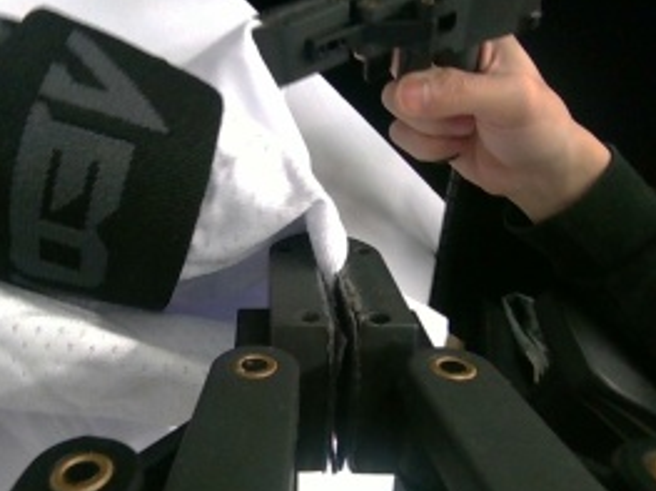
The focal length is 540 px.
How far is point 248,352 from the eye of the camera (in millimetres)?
75

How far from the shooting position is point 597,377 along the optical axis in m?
0.31

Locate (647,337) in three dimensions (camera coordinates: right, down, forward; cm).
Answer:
(18.9, 5.5, 34.2)

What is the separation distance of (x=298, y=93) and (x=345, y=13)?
16.7 cm

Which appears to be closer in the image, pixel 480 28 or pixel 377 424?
pixel 377 424

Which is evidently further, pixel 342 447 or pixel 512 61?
pixel 512 61

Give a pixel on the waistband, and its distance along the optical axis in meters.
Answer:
(73,160), 0.099 meters

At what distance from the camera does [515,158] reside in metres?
0.29

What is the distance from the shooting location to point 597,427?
334mm

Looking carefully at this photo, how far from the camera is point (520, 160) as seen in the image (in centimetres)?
29.6

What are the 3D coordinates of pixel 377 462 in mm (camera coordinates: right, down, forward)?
(7, 33, 84)

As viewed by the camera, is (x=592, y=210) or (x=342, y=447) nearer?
(x=342, y=447)

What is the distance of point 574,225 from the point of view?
1.077ft

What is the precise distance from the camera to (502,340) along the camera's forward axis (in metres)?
1.07

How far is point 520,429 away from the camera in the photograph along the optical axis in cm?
6.3

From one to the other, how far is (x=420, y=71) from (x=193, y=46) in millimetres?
137

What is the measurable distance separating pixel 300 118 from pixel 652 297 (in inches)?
9.34

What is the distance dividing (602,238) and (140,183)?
301 millimetres
